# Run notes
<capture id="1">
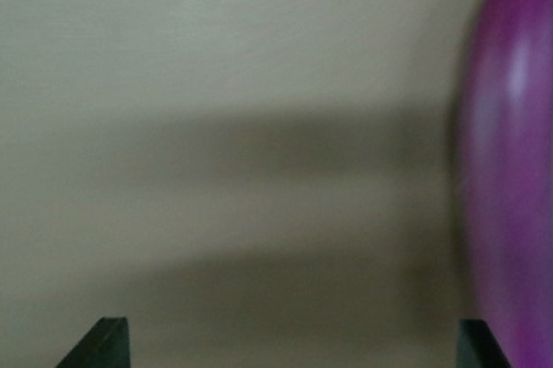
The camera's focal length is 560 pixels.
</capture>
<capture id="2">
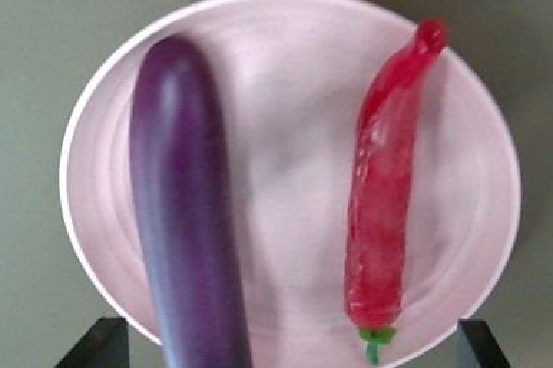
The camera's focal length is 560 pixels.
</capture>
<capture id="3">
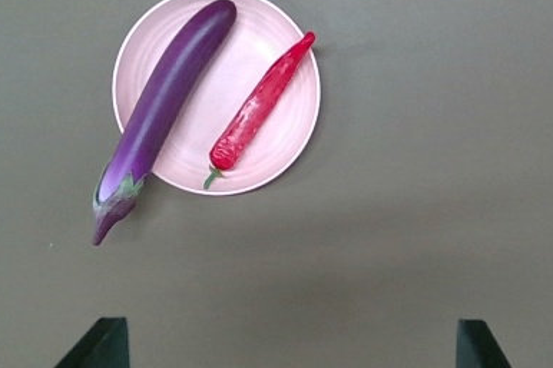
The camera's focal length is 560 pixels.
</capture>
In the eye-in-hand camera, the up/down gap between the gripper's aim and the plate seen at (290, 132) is 0.019 meters up.
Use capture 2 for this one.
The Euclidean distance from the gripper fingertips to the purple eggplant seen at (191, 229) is 0.071 meters.
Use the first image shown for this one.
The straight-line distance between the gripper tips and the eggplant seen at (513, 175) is 0.110 meters.
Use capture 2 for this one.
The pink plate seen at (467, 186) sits 0.247 meters from the camera.
